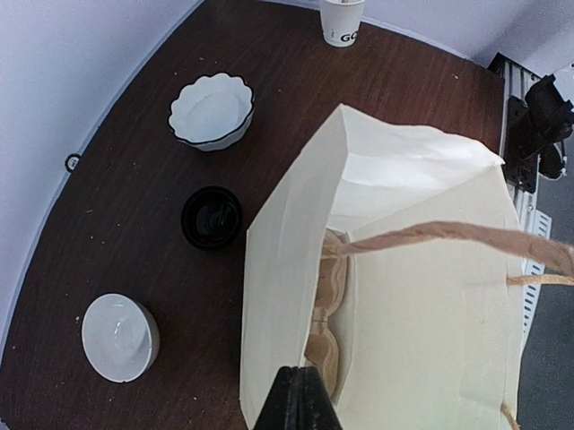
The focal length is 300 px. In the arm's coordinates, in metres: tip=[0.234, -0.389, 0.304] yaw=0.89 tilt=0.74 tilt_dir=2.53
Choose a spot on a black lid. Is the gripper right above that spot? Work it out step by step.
Black lid: pixel (212, 215)
Spot straight below the gripper: (312, 334)
Gap right in the image ≈ -0.138 m
Gap up in the image ≈ 0.159 m
Image right, in the arm's axes = (cos(yaw), sin(yaw)) = (cos(0.89), sin(0.89)) = (0.629, 0.777)
Image up, in the arm's axes = (-sin(yaw), cos(yaw)) = (-0.777, 0.629)
Move = gap right × image right + gap up × image up = -0.138 × (0.629, 0.777) + 0.159 × (-0.777, 0.629) = (-0.210, -0.007) m
New position = tip + move = (0.234, -0.389) + (-0.210, -0.007) = (0.024, -0.396) m
Length of the move = √((-0.210)² + (-0.007)²) = 0.210 m
Lined up (within 0.02 m)? 0.210 ≥ 0.02, so no
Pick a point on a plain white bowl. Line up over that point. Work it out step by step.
Plain white bowl: pixel (120, 335)
Spot straight below the gripper: (312, 334)
Gap right in the image ≈ -0.269 m
Gap up in the image ≈ -0.019 m
Image right, in the arm's axes = (cos(yaw), sin(yaw)) = (cos(0.89), sin(0.89)) = (0.629, 0.777)
Image up, in the arm's axes = (-sin(yaw), cos(yaw)) = (-0.777, 0.629)
Move = gap right × image right + gap up × image up = -0.269 × (0.629, 0.777) + (-0.019) × (-0.777, 0.629) = (-0.154, -0.221) m
New position = tip + move = (0.234, -0.389) + (-0.154, -0.221) = (0.080, -0.610) m
Length of the move = √((-0.154)² + (-0.221)²) = 0.269 m
Already lined up (within 0.02 m)? 0.269 ≥ 0.02, so no
